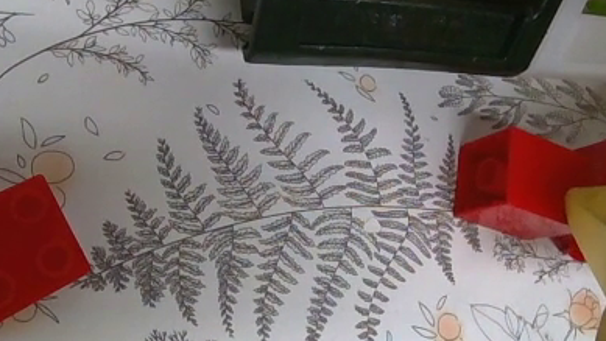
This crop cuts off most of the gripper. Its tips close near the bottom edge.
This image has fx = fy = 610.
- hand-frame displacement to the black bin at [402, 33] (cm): right 4, up 0, forward 14
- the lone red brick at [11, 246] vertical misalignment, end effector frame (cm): down 3
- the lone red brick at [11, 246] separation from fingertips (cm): 10
